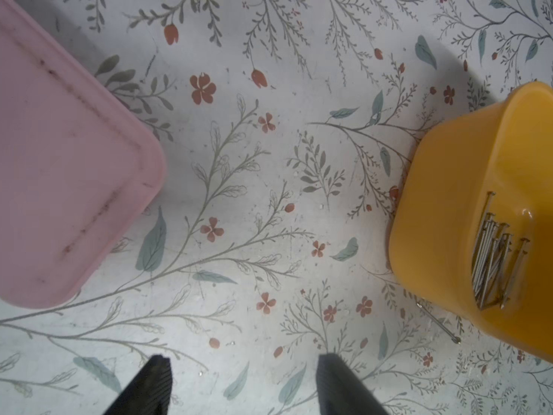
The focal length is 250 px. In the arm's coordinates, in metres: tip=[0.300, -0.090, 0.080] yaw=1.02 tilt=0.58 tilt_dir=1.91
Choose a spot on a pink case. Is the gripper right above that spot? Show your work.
Pink case: at (25, 169)
Spot straight below the gripper: (199, 308)
Gap right in the picture ≈ -0.076 m
Gap up in the picture ≈ 0.071 m
Picture right, in the arm's axes = (cos(yaw), sin(yaw)) = (cos(1.02), sin(1.02)) = (0.523, 0.852)
Picture up, in the arm's axes = (-sin(yaw), cos(yaw)) = (-0.852, 0.523)
Move = gap right × picture right + gap up × picture up = -0.076 × (0.523, 0.852) + 0.071 × (-0.852, 0.523) = (-0.100, -0.028) m
Target = tip + move = (0.300, -0.090) + (-0.100, -0.028) = (0.200, -0.118) m
Distance to move = √((-0.100)² + (-0.028)²) = 0.104 m
Lined up (within 0.02 m)? 0.104 ≥ 0.02, so no
